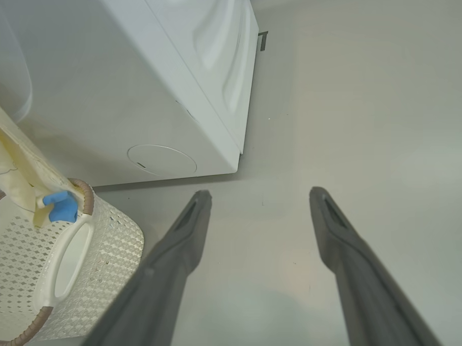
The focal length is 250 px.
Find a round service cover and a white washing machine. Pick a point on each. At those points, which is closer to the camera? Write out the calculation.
Round service cover: pixel (160, 160), depth ≈ 40.9 cm
White washing machine: pixel (140, 83), depth ≈ 26.4 cm
Compare the depths: 26.4 < 40.9
Closer to the camera: white washing machine
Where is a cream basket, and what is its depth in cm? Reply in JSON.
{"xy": [14, 276], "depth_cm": 45.1}
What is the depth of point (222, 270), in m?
0.380
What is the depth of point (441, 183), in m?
0.351
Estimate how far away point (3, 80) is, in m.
0.290
